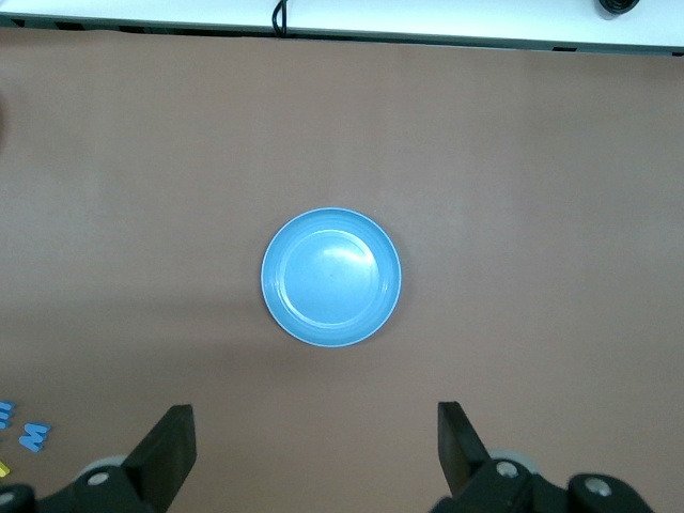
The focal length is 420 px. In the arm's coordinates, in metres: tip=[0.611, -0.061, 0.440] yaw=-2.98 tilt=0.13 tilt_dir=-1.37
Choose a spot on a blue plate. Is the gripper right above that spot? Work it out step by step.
Blue plate: pixel (331, 269)
Spot straight below the gripper: (335, 303)
Gap right in the picture ≈ -0.005 m
Gap up in the picture ≈ 0.049 m
Picture right, in the arm's axes = (cos(yaw), sin(yaw)) = (cos(-2.98), sin(-2.98)) = (-0.987, -0.161)
Picture up, in the arm's axes = (-sin(yaw), cos(yaw)) = (0.161, -0.987)
Move = gap right × picture right + gap up × picture up = -0.005 × (-0.987, -0.161) + 0.049 × (0.161, -0.987) = (0.013, -0.048) m
New position = tip + move = (0.611, -0.061) + (0.013, -0.048) = (0.624, -0.109) m
Distance to move = √(0.013² + (-0.048)²) = 0.050 m
Lined up (within 0.02 m)? 0.050 ≥ 0.02, so no
